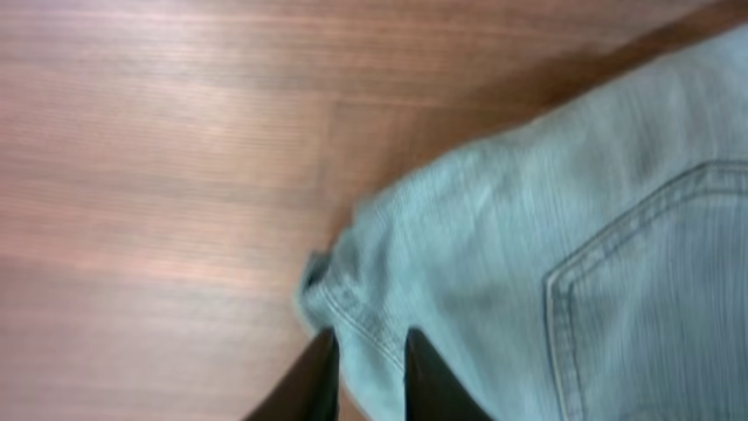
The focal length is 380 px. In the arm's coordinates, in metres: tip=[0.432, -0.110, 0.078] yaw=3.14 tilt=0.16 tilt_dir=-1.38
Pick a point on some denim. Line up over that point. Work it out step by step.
Denim: at (552, 247)
Where the gripper would land: (378, 231)
Error right in the image ≈ 0.078 m
Error up in the image ≈ -0.004 m
Image right, in the arm's axes = (cos(yaw), sin(yaw)) = (cos(3.14), sin(3.14)) = (-1.000, 0.002)
Image up, in the arm's axes = (-sin(yaw), cos(yaw)) = (-0.002, -1.000)
Move = error right * image right + error up * image up = 0.078 * (-1.000, 0.002) + (-0.004) * (-0.002, -1.000) = (-0.078, 0.004) m
New position = tip + move = (0.432, -0.110) + (-0.078, 0.004) = (0.354, -0.106) m
Length of the move = sqrt((-0.078)^2 + 0.004^2) = 0.078 m
Already lined up (within 0.02 m)? 0.078 >= 0.02, so no
